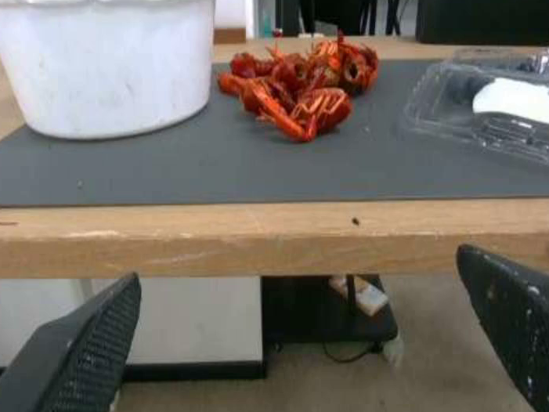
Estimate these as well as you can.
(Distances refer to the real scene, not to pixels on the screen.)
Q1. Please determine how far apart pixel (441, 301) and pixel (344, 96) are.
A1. Best guess: 1278 mm.

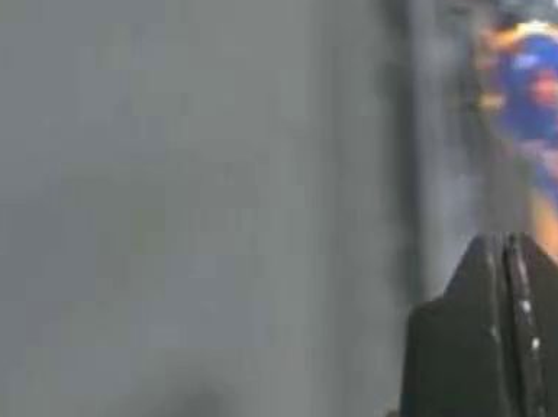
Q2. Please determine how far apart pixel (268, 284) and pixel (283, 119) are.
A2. Best guess: 40 mm.

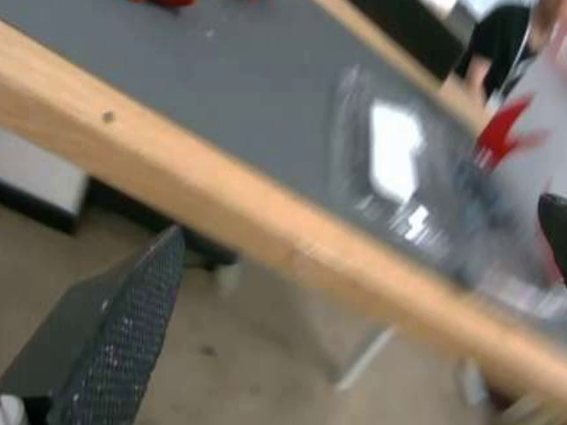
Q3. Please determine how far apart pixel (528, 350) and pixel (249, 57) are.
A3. Best guess: 286 mm.

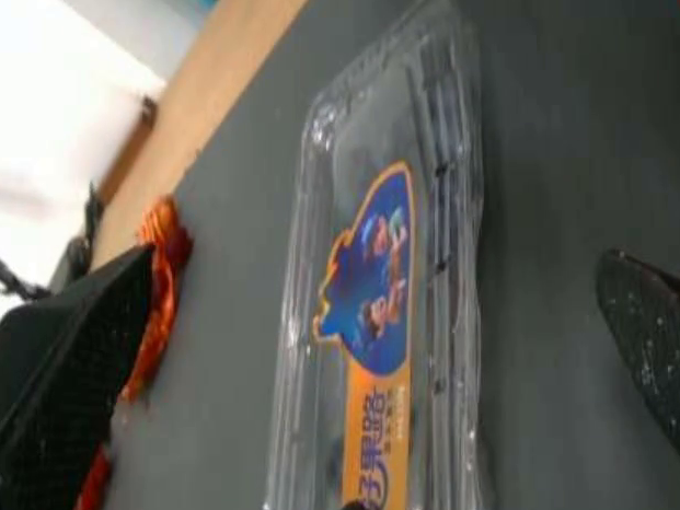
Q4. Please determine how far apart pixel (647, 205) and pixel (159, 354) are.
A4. Best guess: 388 mm.

